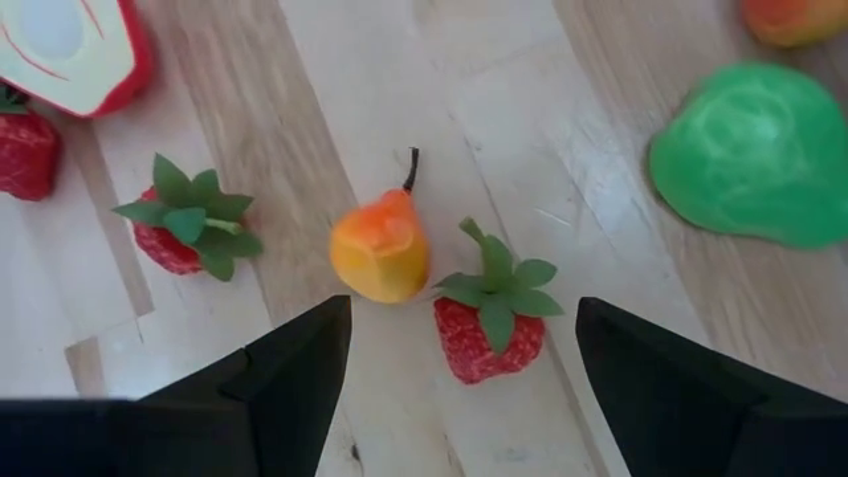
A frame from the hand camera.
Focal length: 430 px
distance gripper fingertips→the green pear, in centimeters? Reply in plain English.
From the end effector fingertips to the green pear it is 9 centimetres.
